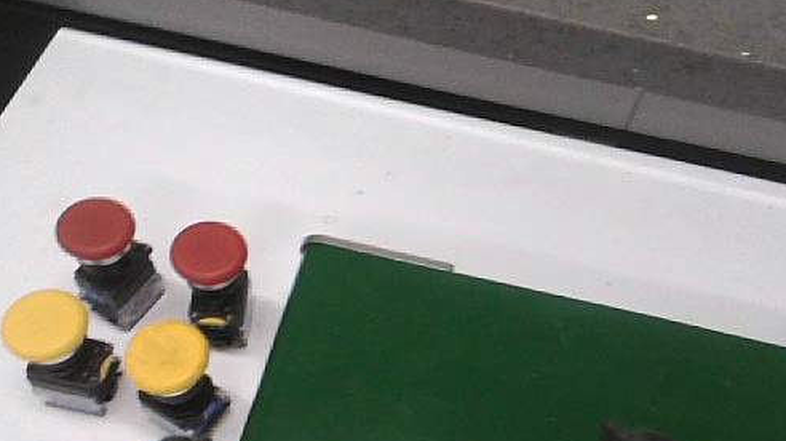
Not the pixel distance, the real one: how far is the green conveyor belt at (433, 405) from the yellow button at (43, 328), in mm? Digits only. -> 183
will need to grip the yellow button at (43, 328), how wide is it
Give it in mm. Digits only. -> 37
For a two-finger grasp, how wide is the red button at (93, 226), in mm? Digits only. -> 37
